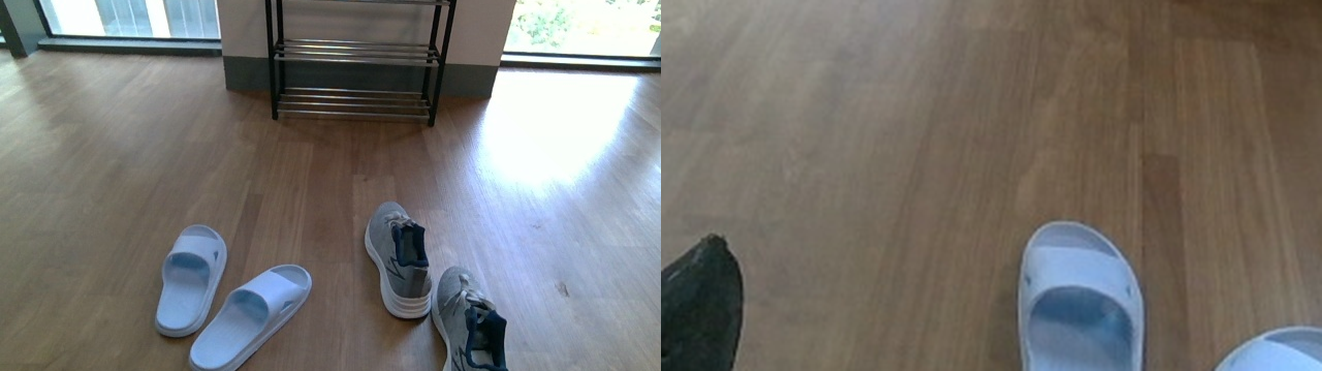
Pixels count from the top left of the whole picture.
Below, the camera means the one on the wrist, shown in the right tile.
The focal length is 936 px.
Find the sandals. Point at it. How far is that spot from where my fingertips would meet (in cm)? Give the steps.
Where the fingertips would meet: pixel (1109, 270), depth ~ 10.2 cm
Sandals: pixel (1080, 348), depth ~ 67.3 cm
Forward = object depth - fingertip depth = 67.3 - 10.2 = 57.1 cm
Right of the fingertips ~ 2.9 cm
Down from the fingertips ~ 17.8 cm
Total distance = sqrt(forward**2 + right**2 + down**2) = sqrt(57.1**2 + 2.9**2 + 17.8**2) = 59.9 cm
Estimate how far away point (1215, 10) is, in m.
1.182
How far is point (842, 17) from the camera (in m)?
1.160
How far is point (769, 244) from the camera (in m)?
0.817
